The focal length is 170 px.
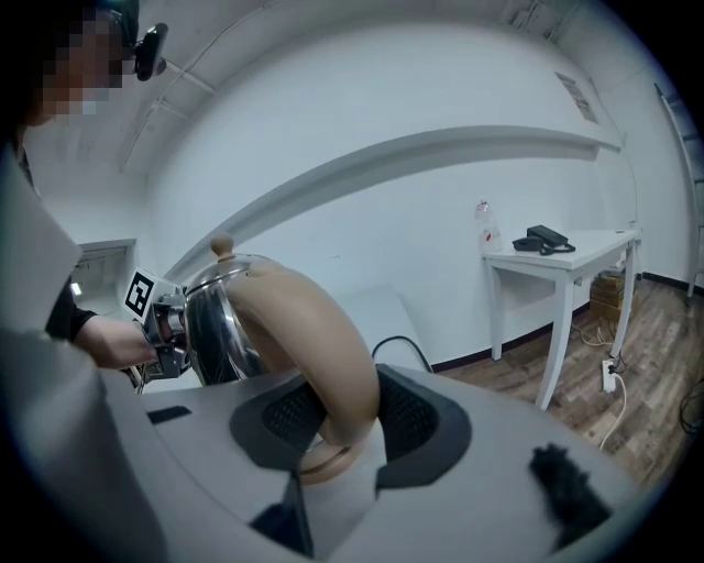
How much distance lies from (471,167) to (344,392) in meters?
1.20

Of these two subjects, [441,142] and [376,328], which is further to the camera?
[441,142]

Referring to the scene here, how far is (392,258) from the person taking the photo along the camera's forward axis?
0.92 m

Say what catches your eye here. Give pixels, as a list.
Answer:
- tan loop handle (325, 330)

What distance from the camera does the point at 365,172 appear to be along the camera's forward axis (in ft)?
2.81

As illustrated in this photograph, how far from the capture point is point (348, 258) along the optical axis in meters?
0.97

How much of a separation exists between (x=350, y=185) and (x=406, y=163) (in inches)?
13.68

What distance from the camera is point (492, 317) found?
0.86 metres

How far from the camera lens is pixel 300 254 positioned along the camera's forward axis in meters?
1.01

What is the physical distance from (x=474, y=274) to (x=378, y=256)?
0.58 meters

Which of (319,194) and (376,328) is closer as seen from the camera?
(376,328)

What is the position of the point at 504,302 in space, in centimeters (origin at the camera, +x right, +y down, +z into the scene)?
(95.5, 15.0, 82.9)

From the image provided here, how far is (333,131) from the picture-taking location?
28.01 inches

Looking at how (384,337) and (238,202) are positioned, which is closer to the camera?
(384,337)

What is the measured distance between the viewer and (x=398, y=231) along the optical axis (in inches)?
34.99

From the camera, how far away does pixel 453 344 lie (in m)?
0.95

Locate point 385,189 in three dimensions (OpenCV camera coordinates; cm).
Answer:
(18.2, -50.4, 85.7)

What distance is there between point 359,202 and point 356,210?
0.05 meters
